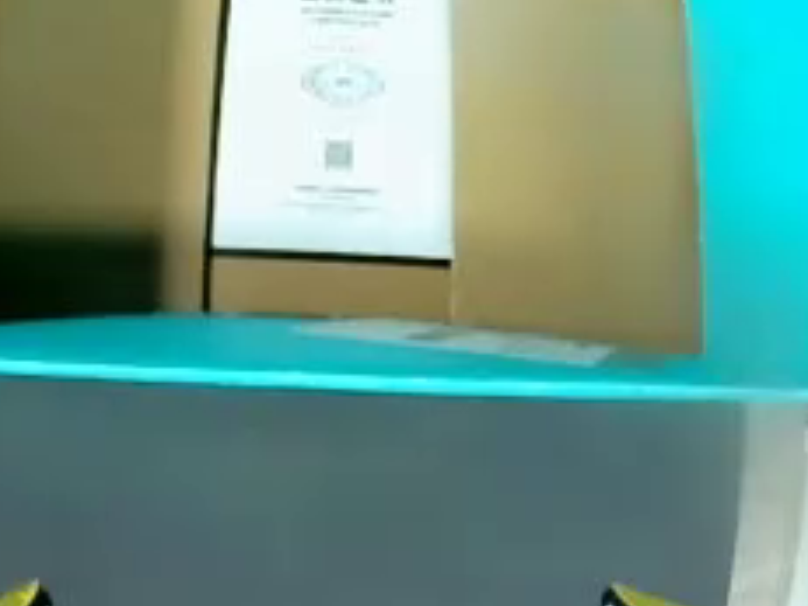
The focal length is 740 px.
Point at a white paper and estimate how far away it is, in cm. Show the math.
Position in the image: (334, 162)
Edge pixels: (222, 94), (449, 105)
Size in the image = sqrt((449 - 222)^2 + (105 - 94)^2) = 227 px
Actual size: about 11.1 cm
Depth = focal length * actual size / size in the image = 740 * 11.1 / 227 = 36.2 cm
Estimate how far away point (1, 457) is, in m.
0.349
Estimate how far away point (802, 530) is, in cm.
112.5
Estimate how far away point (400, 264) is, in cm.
34.7
